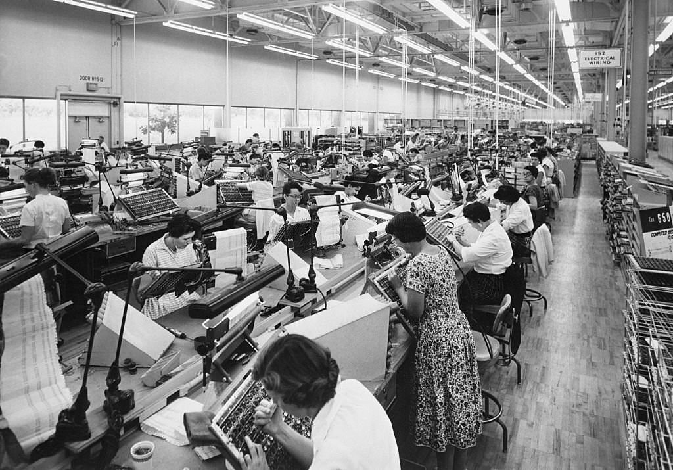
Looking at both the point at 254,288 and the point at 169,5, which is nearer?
the point at 254,288

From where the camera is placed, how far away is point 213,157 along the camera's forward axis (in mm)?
10664

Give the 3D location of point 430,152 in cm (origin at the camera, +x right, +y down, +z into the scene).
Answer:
(203, -178, 1188)

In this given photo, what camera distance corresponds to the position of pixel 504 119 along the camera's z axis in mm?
27875

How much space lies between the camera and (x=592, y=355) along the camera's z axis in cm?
494

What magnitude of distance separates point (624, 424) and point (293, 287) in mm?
2262

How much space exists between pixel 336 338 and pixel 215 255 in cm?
147

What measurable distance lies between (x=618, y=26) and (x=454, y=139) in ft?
22.9

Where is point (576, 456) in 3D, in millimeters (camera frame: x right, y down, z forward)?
(1498, 1381, 3443)

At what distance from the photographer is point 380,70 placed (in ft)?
90.9

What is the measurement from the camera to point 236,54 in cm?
1956

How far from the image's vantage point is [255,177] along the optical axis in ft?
28.4

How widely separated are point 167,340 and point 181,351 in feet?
0.31

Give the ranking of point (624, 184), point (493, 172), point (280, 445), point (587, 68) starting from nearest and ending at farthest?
point (280, 445)
point (624, 184)
point (493, 172)
point (587, 68)

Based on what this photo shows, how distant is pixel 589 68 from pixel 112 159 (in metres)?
10.2

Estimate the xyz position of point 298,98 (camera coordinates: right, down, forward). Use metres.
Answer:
(-1.63, -5.75, 23.34)

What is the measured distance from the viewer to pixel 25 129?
44.2ft

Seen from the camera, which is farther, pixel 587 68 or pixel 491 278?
pixel 587 68

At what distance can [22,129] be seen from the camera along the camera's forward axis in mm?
13391

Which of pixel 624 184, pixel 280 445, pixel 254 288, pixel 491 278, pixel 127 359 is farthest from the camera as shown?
pixel 624 184

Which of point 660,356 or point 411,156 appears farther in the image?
point 411,156

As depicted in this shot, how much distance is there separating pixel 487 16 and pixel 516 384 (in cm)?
1227

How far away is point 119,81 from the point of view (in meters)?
15.3
